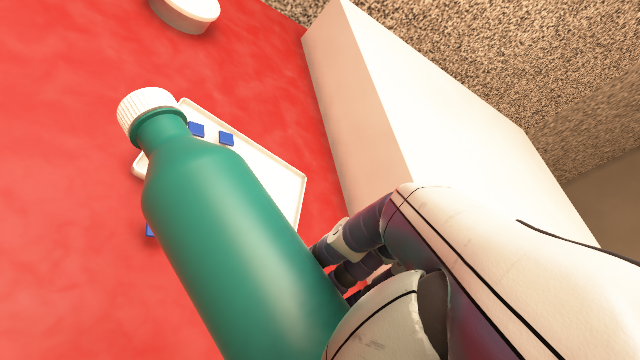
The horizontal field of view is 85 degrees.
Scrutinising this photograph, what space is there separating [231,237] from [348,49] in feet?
2.087

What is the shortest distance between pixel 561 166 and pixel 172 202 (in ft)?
8.887

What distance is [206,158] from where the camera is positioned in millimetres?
170

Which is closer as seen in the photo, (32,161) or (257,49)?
(32,161)

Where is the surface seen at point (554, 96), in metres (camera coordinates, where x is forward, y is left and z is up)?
(1.631, -1.094, 0.390)

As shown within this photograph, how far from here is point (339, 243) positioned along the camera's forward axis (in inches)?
6.30

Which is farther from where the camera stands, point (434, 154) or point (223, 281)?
point (434, 154)

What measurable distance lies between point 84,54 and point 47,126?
128 mm

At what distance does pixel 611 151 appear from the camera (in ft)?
7.419

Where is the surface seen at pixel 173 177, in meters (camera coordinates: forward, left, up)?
(0.163, 0.068, 0.001)

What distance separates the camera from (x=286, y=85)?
0.708 m

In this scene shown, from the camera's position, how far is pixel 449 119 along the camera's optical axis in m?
0.818

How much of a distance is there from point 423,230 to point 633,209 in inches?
114.35

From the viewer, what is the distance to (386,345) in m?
0.076

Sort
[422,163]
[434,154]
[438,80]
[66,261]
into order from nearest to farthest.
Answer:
[66,261] < [422,163] < [434,154] < [438,80]

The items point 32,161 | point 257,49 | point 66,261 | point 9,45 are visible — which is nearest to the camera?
point 66,261

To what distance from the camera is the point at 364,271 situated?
0.179 metres

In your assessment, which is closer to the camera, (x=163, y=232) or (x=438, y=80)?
(x=163, y=232)

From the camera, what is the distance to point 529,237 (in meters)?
0.073

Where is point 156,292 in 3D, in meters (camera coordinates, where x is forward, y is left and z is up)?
(0.344, 0.161, -0.111)

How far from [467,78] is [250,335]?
149.0 centimetres

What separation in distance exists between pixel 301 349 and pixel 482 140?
90.4cm

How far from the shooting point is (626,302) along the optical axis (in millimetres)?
51
